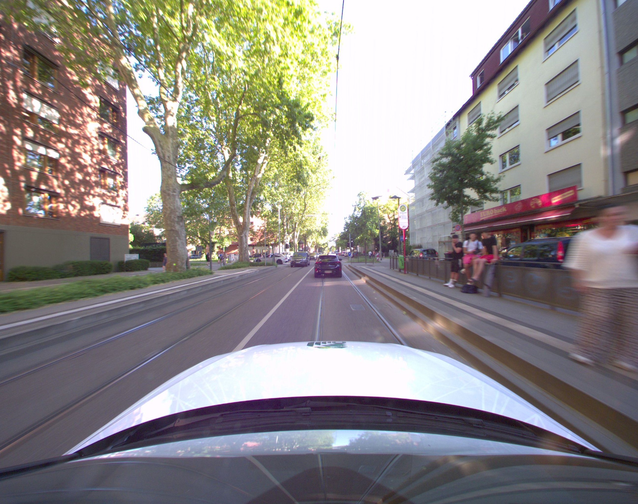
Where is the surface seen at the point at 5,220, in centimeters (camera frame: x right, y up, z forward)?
(-1903, 178, 1430)

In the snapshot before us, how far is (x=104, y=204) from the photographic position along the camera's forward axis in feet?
67.9

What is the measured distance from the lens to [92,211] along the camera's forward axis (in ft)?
64.9

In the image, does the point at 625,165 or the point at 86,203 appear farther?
the point at 86,203

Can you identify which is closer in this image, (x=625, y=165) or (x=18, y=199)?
(x=625, y=165)

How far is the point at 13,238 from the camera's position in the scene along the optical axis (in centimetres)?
1465

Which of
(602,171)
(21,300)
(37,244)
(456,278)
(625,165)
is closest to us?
(21,300)

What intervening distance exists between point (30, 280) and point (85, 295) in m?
12.1

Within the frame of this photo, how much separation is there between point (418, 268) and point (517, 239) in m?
11.5

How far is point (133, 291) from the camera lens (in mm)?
8393

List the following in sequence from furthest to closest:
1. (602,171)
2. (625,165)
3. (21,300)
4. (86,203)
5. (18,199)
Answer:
(86,203)
(18,199)
(602,171)
(625,165)
(21,300)

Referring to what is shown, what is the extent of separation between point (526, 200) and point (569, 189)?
2699 millimetres

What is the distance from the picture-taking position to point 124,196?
22887 millimetres

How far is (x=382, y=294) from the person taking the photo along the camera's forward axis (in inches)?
318

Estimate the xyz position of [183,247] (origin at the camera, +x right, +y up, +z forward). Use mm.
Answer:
(-7655, 185, 13075)

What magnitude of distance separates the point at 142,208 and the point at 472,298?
229ft

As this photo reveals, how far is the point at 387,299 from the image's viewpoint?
24.3ft

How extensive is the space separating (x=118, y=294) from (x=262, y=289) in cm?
473

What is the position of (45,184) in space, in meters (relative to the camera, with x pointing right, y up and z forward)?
(-19.15, 4.51, 16.47)

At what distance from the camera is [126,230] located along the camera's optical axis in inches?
908

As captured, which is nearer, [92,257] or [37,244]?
[37,244]

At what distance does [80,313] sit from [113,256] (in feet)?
69.9

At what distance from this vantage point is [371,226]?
48231 mm
